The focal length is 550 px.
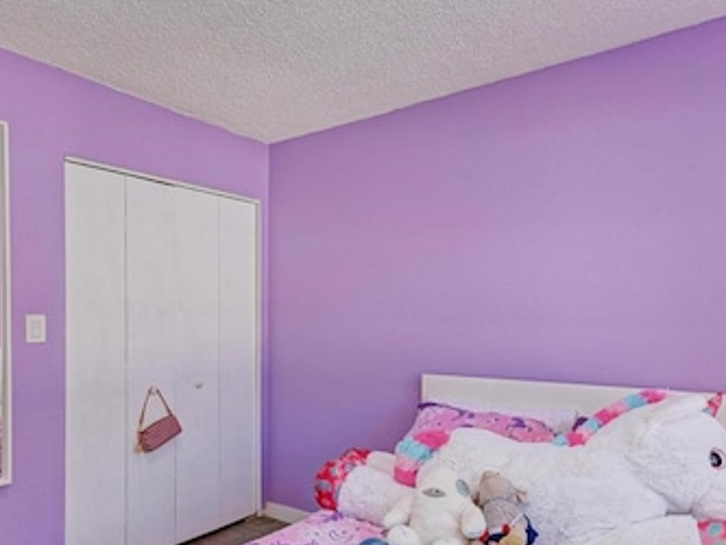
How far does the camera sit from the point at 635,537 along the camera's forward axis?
1530 millimetres

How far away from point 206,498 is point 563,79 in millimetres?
2799

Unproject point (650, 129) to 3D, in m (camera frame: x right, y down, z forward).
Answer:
(1.14, -0.56, 2.26)

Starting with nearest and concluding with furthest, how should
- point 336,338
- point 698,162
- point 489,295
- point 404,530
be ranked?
1. point 404,530
2. point 698,162
3. point 489,295
4. point 336,338

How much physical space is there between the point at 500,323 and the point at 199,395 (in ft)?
5.52

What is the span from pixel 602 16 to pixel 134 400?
2.64 meters

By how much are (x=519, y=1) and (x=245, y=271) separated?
2096mm

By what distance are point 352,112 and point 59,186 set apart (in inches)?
58.9

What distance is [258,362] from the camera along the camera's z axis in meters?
3.44

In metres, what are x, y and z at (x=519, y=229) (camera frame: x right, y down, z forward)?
(0.72, -0.18, 2.56)

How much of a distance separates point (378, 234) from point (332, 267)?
366 millimetres

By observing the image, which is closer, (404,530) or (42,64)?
(404,530)

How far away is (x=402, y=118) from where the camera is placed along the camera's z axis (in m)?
3.00

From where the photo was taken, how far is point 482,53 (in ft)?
7.83

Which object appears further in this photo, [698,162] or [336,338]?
[336,338]

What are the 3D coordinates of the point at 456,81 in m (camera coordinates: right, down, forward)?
(0.44, -0.88, 2.67)

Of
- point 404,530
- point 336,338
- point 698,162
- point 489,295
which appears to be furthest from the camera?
point 336,338

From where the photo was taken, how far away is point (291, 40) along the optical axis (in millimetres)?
2260

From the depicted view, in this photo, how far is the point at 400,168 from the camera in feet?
9.80

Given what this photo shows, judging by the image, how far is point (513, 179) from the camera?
2.60 m

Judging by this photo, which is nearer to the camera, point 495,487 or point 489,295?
point 495,487

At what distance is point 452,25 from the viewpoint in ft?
7.08

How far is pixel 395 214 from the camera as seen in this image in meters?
2.98
